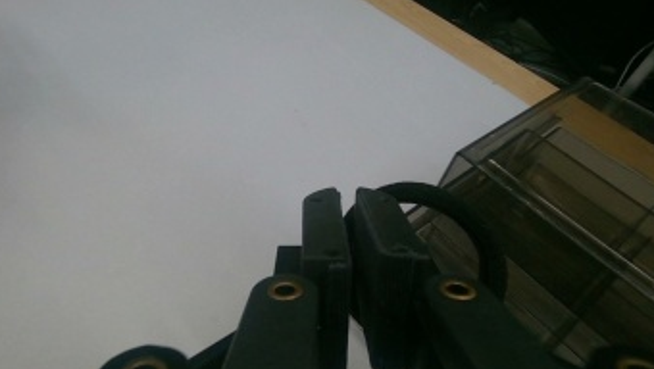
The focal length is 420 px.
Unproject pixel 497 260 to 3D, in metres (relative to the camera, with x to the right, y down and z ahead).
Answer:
(0.039, 0.018, 0.099)

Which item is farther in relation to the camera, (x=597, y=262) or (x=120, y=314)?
(x=120, y=314)

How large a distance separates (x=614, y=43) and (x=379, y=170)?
5.672 feet

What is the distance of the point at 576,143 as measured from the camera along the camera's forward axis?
26.8 centimetres

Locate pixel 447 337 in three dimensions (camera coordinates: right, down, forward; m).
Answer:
(0.018, 0.023, 0.062)

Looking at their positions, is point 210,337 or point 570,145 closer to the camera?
point 210,337

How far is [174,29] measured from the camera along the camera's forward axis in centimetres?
41.5

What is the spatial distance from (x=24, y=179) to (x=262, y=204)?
0.532ft

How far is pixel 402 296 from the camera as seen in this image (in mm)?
76

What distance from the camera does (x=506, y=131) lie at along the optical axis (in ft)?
0.703

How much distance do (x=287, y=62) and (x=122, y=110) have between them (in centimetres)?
16.1

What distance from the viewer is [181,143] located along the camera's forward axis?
0.313 m

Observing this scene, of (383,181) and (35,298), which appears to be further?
(383,181)

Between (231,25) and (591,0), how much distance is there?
5.740 ft

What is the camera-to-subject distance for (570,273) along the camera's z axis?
183 millimetres

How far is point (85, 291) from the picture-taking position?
0.739 feet

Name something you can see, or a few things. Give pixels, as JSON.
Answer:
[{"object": "black elastic ring", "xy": [460, 218]}]

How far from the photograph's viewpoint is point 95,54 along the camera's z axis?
36.8 cm
